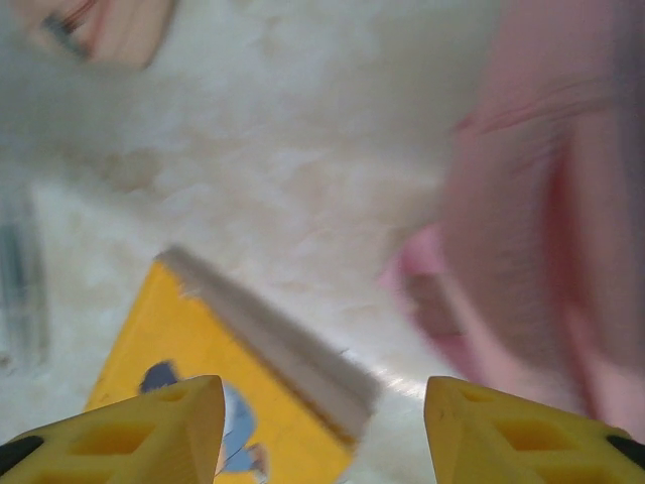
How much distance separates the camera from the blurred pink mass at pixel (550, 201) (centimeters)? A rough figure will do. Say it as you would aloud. eleven centimetres
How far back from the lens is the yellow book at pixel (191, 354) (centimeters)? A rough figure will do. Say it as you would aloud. twenty-one centimetres
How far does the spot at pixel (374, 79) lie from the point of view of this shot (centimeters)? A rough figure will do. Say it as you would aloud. eighteen centimetres
